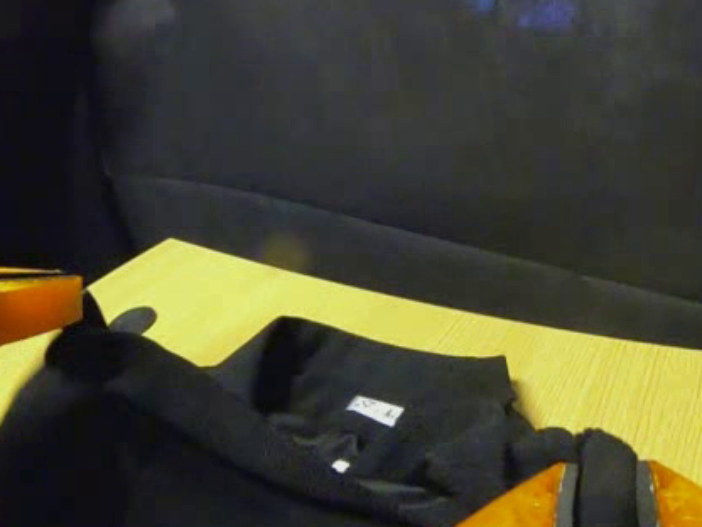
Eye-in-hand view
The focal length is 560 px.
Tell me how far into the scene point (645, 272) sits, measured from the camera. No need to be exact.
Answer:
Around 16 in.
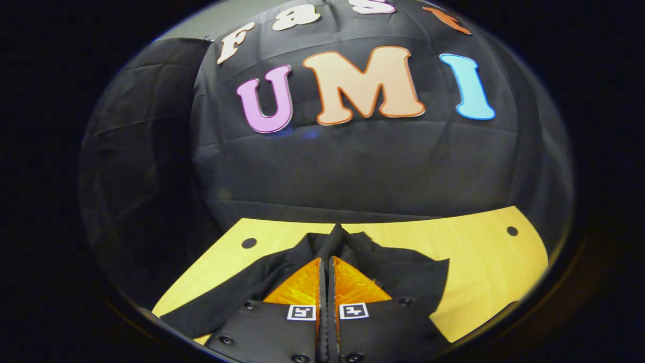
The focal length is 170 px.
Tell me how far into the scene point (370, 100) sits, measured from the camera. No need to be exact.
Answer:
Around 20 in.
